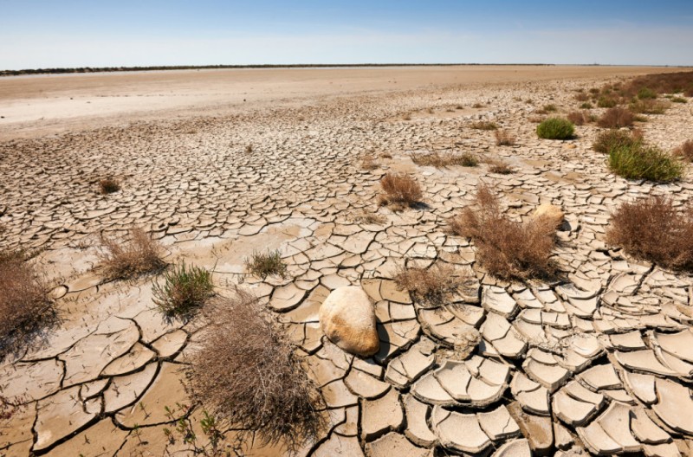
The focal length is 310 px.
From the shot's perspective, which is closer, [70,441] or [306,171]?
[70,441]

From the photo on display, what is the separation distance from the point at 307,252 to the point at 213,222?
1.65 meters

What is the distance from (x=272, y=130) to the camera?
1004 cm

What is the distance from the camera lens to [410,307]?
2.77m

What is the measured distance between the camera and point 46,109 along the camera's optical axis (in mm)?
15766

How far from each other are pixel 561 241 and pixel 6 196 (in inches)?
339

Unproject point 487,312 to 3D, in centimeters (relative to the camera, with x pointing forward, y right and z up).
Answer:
(268, 121, -73)

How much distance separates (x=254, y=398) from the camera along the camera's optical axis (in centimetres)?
191

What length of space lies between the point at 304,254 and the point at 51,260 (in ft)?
9.72

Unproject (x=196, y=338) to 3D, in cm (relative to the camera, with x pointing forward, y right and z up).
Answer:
(251, -121, -89)

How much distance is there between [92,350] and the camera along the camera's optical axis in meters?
2.46

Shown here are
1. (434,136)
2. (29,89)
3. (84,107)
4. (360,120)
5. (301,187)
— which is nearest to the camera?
(301,187)

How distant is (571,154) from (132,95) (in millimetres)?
27094

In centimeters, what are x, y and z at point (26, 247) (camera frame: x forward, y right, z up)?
(391, -401, -23)

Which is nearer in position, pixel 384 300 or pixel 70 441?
pixel 70 441

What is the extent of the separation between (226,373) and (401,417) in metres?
1.16

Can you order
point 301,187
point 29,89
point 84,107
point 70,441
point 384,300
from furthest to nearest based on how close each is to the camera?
1. point 29,89
2. point 84,107
3. point 301,187
4. point 384,300
5. point 70,441

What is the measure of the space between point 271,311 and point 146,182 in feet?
15.6

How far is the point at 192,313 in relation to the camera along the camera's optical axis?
108 inches

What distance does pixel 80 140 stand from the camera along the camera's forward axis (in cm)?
916

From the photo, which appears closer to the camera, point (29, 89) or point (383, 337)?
point (383, 337)

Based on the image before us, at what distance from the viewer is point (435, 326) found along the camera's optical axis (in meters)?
2.56

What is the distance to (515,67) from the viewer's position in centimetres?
7588
